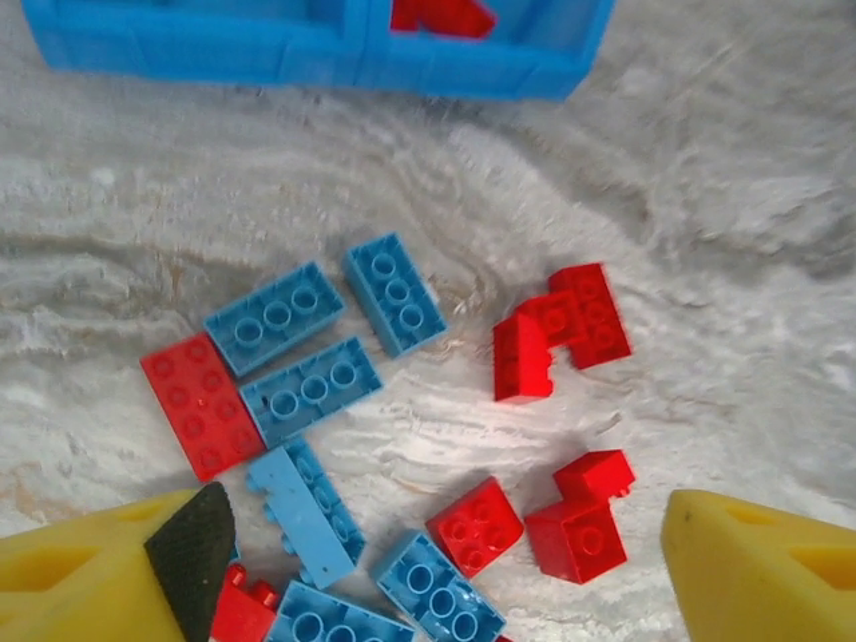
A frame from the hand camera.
<question>whats the distance to the light blue plastic brick located at column 323, row 534 from the gripper fingers
Answer in cm. A rough figure will do.</question>
<answer>It's 16 centimeters.</answer>
<question>How far forward until the jaws are level with the outlying blue brick located at column 313, row 388 (cm)? A rough figure will do.</question>
<answer>About 15 centimeters, forward only.</answer>
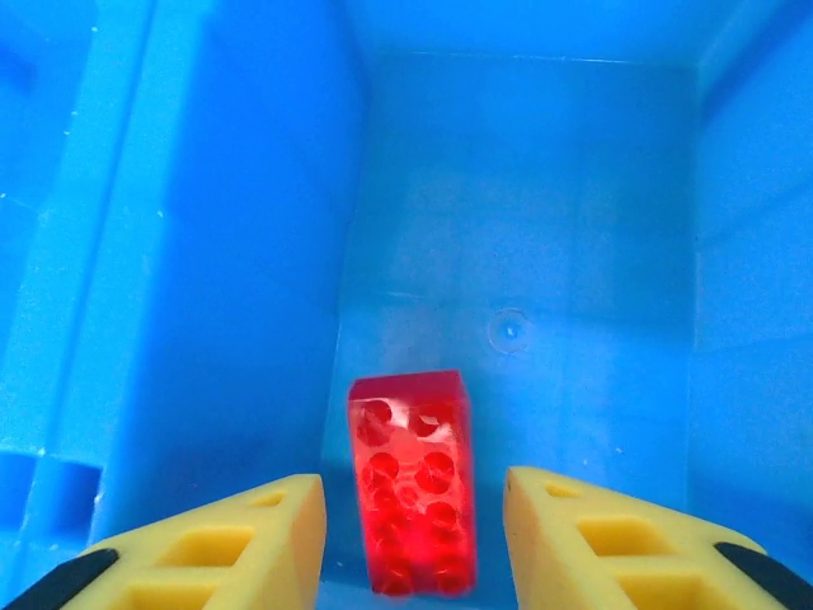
<question>whats the distance to the blue bin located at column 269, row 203 from the gripper fingers
Answer in cm. A rough figure will do.</question>
<answer>It's 7 centimeters.</answer>
<question>How far forward until the jaws are level with the red lego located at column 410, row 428 (cm)? A rough figure will do.</question>
<answer>About 4 centimeters, forward only.</answer>
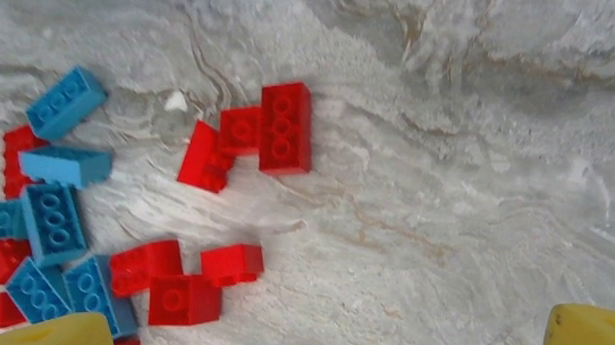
<question>whats the distance to the long red lego located at column 149, row 260 from the gripper fingers
Answer in cm. A rough figure will do.</question>
<answer>It's 26 centimeters.</answer>
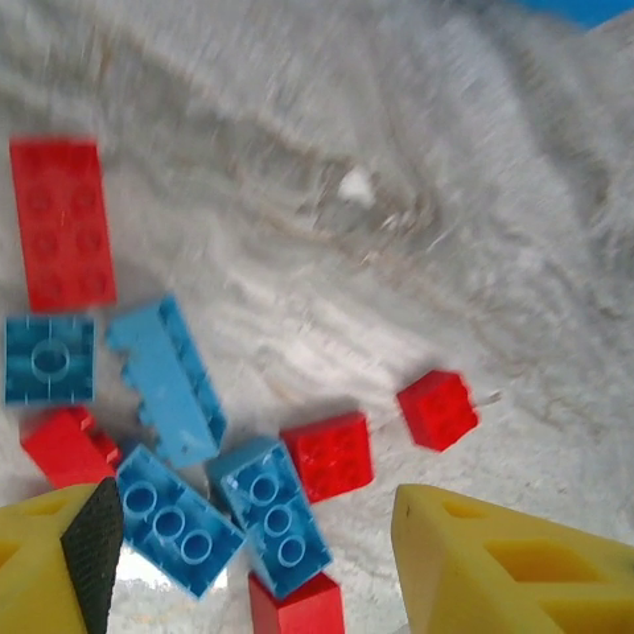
<question>whats the distance to the red lego located at column 68, row 256 from the gripper fingers
Answer in cm. A rough figure will do.</question>
<answer>It's 13 centimeters.</answer>
